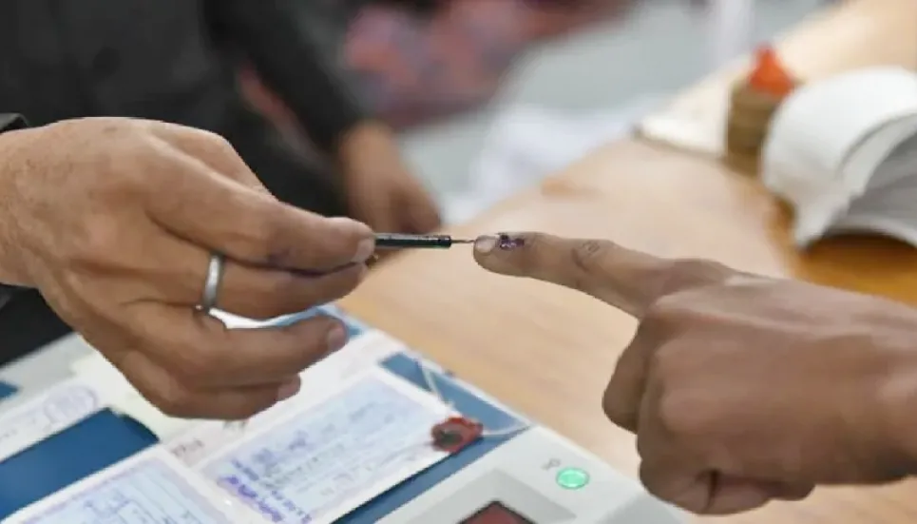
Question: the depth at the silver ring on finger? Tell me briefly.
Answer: Around 0.578 m.

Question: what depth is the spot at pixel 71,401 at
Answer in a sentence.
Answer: The camera is 0.691 m from the spot at pixel 71,401.

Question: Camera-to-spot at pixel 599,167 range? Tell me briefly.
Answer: 0.853 m or so.

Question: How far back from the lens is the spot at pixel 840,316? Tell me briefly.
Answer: Depth: 0.563 m.

